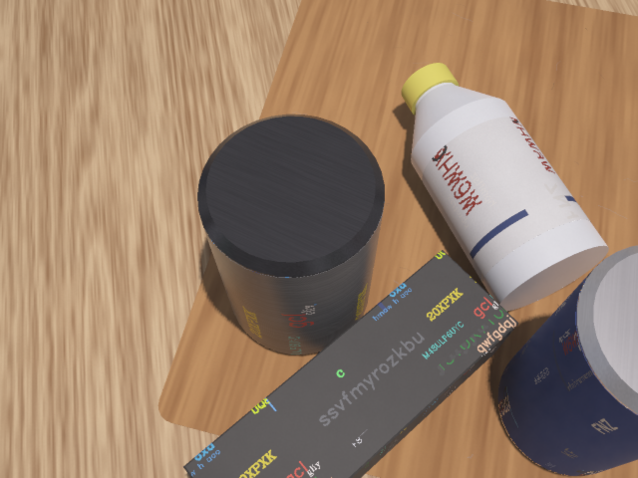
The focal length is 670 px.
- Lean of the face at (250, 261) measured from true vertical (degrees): 45 degrees
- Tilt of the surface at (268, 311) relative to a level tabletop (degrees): 90 degrees
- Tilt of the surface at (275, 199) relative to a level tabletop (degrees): 0 degrees
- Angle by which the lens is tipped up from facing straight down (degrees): 26 degrees
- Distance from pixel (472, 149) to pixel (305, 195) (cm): 11.1 centimetres
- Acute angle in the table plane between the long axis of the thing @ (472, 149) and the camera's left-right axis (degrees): 66 degrees
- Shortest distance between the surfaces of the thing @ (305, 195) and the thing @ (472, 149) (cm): 4.5 centimetres
